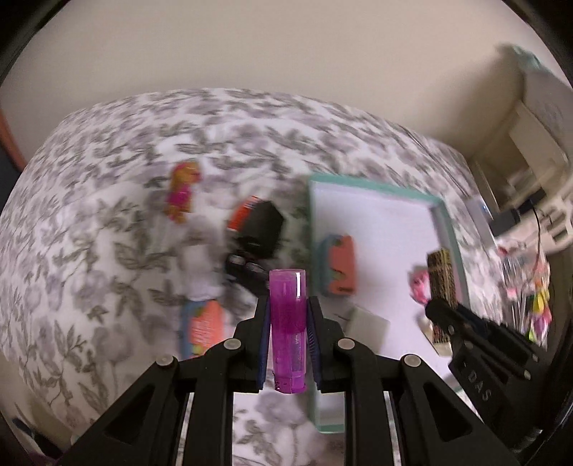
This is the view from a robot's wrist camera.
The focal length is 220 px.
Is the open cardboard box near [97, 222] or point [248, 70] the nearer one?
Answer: open cardboard box not visible
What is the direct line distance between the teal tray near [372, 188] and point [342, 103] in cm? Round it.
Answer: 27 centimetres
